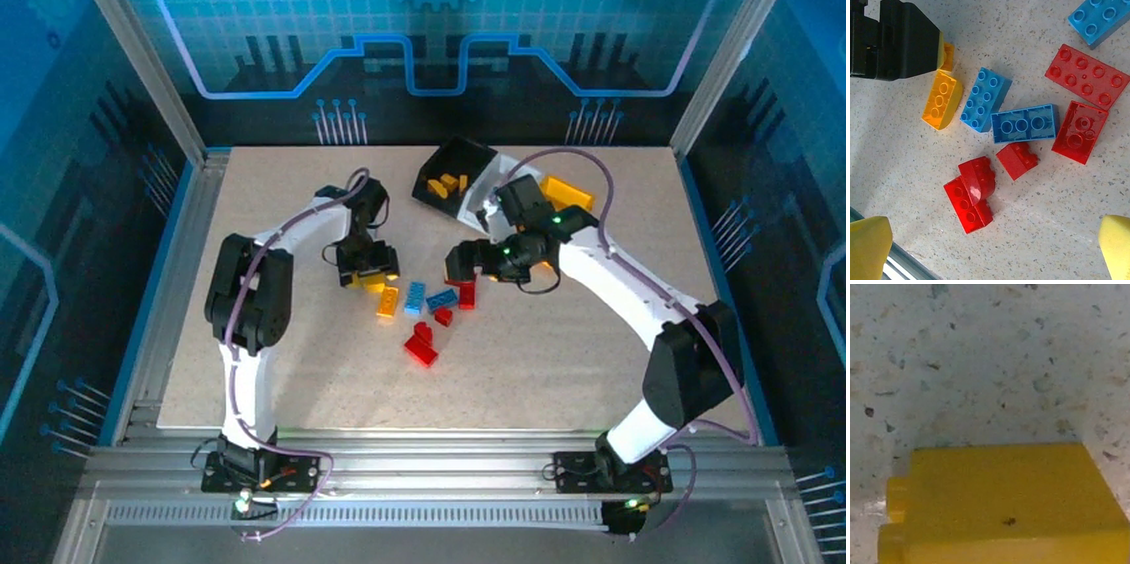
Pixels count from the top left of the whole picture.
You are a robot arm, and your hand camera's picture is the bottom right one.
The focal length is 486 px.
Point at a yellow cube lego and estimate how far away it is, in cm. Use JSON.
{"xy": [1006, 557], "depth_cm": 8.0}
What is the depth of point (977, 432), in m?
0.104
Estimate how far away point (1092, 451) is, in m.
0.110
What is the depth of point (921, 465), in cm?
9.8
